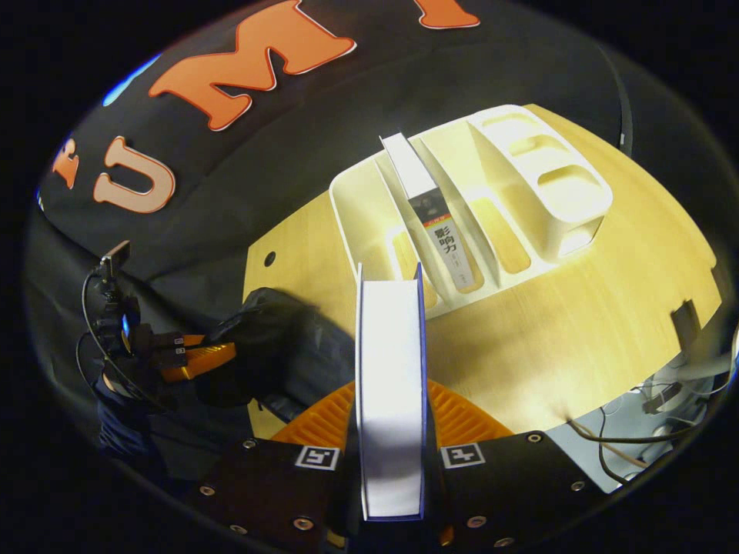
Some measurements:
Identify the one closer to the camera: the spot at pixel (423, 372) or the spot at pixel (566, 215). Answer in JSON.

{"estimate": "spot at pixel (423, 372)"}

what is distance of the spot at pixel (543, 239) to the camera
Report lengths in cm. Answer in JSON.

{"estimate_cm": 28.1}

Along the viewing direction, how far away is the blue-covered book at (390, 385)? Report lengths in cm. Answer in JSON.

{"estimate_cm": 11.4}

Could you tell me how far apart the spot at pixel (478, 328) and the blue-covered book at (390, 385) really are? Report lengths in cm. Answer in JSON.

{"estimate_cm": 27.8}

Assess if the spot at pixel (487, 151) is at a larger distance from the camera than the spot at pixel (578, 233). Answer in JSON.

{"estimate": true}

